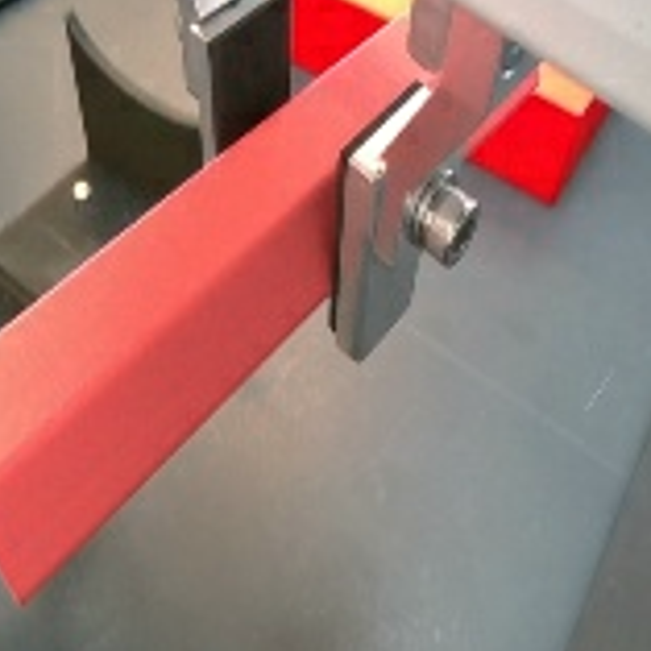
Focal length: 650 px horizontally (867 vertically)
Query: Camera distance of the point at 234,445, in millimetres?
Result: 299 millimetres
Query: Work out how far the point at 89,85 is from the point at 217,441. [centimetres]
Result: 17.5 centimetres
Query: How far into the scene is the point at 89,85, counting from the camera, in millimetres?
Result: 360 millimetres
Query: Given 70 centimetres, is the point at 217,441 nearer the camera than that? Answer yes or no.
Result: yes
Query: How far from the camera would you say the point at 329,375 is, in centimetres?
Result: 32.6 centimetres
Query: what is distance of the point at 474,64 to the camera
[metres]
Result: 0.118 metres
